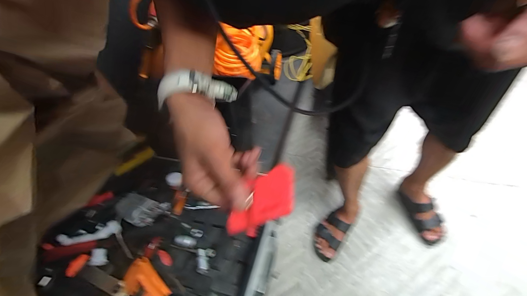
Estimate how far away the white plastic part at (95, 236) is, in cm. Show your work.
Edge pixels: (57, 241), (121, 226)
True size ≈ 13.2 cm
Size in the image = √((121 − 57)² + (241 − 226)²) = 66 px
Focal length ≈ 230 px
Distance = focal length × true size ÷ size in the image = 230 × 13.2 ÷ 66 = 46.0 cm
